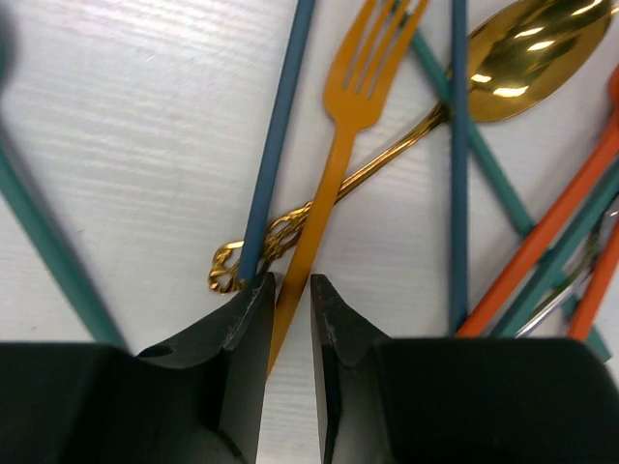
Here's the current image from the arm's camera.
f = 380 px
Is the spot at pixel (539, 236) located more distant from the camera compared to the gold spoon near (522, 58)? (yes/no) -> Yes.
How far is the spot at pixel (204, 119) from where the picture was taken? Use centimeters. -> 13.1 cm from the camera.
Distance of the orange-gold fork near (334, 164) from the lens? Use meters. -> It's about 0.136 m away.
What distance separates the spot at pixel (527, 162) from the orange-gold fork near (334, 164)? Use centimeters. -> ~7.9 cm
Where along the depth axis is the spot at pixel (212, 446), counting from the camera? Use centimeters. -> 7.4 cm or so.
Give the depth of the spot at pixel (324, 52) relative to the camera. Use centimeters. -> Roughly 12.9 cm from the viewpoint.
